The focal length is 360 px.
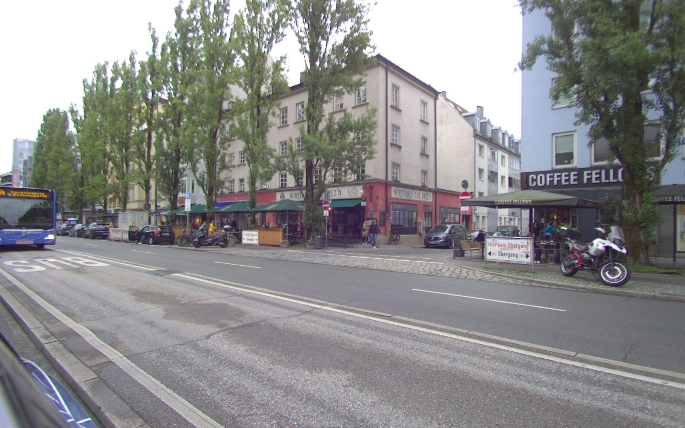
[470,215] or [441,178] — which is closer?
[470,215]

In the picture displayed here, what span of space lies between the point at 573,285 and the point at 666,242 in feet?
37.8

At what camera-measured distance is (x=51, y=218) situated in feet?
58.3

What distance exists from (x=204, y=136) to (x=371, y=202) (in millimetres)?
14029

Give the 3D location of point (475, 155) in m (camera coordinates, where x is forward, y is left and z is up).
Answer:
(40.81, -15.81, 6.39)

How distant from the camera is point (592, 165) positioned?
17.8 m

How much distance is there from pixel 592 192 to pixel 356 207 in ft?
49.5

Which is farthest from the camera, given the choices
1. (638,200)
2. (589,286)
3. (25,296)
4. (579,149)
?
(579,149)

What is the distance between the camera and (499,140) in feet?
160

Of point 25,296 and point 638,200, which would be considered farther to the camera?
point 638,200

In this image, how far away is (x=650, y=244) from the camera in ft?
38.4

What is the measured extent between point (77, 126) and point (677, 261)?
241 ft

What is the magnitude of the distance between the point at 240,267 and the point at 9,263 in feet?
25.3

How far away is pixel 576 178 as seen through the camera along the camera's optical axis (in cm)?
1818

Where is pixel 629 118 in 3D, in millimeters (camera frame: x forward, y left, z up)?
(11650, -9562, 2988)

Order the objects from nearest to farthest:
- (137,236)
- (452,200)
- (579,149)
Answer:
(579,149) → (137,236) → (452,200)

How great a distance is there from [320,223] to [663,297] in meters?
17.4

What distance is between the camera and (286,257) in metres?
16.6

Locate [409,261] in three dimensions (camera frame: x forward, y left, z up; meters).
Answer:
(13.93, -2.82, -1.86)

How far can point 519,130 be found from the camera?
1991cm

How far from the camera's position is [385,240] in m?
26.9

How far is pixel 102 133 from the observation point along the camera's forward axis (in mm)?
50046

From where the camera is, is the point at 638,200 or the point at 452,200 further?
the point at 452,200
